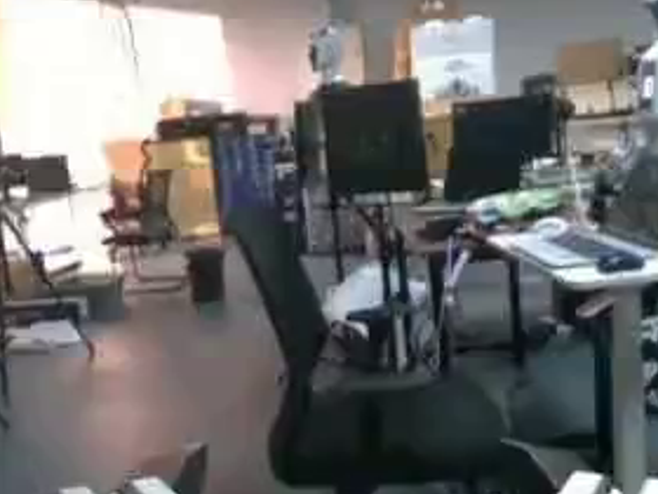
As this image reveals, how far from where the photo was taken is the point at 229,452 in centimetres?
297.9

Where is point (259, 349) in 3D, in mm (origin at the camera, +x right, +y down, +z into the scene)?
(-387, 572, 4261)

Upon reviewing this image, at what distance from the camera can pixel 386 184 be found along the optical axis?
2.623m

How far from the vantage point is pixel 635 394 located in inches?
69.61

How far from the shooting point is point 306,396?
174.2 cm

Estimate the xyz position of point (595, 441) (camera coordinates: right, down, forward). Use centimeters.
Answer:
(91.1, 66.3, 260.3)

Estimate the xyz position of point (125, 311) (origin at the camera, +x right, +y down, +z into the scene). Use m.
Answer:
(-1.453, 0.465, 5.446)

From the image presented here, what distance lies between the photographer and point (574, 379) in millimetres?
3169

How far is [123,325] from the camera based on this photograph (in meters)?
5.057

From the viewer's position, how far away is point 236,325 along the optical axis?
4.788 metres

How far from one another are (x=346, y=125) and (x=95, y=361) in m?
2.415

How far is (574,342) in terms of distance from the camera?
11.987 ft

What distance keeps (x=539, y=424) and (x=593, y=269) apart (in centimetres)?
118.5

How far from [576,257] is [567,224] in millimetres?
373

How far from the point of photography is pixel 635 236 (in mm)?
1929

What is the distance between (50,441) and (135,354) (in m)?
1.191
